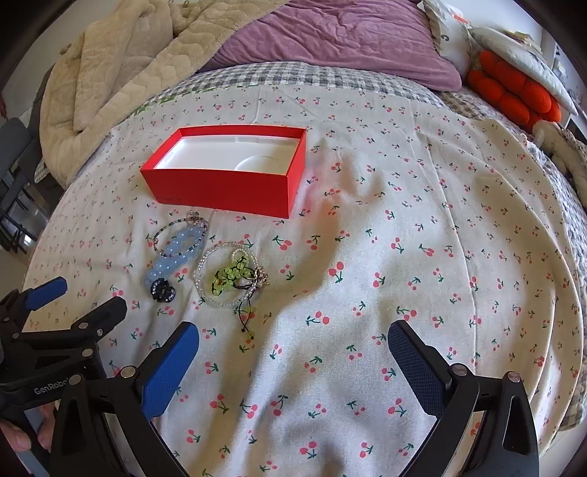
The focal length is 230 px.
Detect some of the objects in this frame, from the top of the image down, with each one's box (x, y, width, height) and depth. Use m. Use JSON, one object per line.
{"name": "red box", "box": [140, 125, 166, 93], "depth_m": 0.195}
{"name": "dark bead bracelet", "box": [150, 278, 26, 25], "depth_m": 0.189}

